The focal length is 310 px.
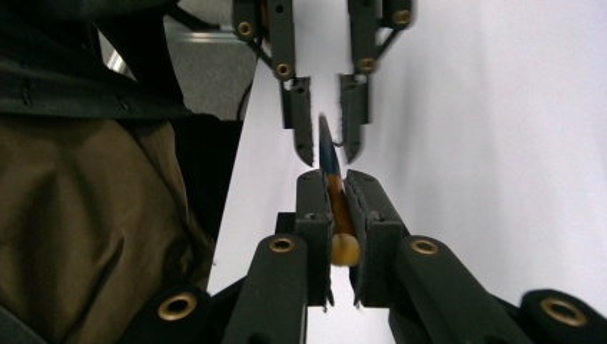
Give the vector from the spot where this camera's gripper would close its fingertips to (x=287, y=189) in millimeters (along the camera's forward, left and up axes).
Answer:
(129, 21, -7)

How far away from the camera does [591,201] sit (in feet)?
0.699

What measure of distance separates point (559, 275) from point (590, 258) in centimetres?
2.4

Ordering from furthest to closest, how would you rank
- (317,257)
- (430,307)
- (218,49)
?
(218,49) → (317,257) → (430,307)

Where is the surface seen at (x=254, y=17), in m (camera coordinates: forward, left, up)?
(0.130, 0.021, 0.064)

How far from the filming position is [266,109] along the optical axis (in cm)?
27.5

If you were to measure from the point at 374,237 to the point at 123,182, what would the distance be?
0.307m

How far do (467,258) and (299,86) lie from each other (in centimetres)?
16.0

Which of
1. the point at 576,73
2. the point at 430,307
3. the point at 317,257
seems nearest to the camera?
the point at 430,307

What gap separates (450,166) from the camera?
0.235 m

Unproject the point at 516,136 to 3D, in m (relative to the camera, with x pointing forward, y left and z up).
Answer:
(0.239, -0.165, 0.027)

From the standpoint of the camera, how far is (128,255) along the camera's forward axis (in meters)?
0.285

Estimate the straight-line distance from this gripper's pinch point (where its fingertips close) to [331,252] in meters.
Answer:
0.037

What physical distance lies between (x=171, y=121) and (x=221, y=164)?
0.093 meters

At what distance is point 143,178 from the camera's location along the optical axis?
323mm

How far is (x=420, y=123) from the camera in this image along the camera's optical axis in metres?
0.253

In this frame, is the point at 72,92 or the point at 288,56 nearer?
the point at 288,56

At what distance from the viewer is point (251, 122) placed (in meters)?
0.271

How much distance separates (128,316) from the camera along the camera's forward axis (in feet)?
0.924

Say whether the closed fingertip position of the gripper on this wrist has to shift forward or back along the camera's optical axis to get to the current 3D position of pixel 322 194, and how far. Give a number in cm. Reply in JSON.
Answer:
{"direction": "back", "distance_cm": 2.4}

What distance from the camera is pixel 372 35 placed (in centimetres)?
13.6

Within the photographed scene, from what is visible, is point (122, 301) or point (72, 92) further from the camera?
point (72, 92)

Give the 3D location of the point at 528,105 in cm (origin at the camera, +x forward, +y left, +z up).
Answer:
(24.9, -18.2, 5.4)

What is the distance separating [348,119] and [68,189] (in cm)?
26.8

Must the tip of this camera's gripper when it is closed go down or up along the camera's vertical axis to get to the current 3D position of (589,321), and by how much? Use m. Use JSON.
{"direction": "down", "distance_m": 0.019}

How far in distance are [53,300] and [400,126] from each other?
1.065ft

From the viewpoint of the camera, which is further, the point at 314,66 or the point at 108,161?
the point at 108,161
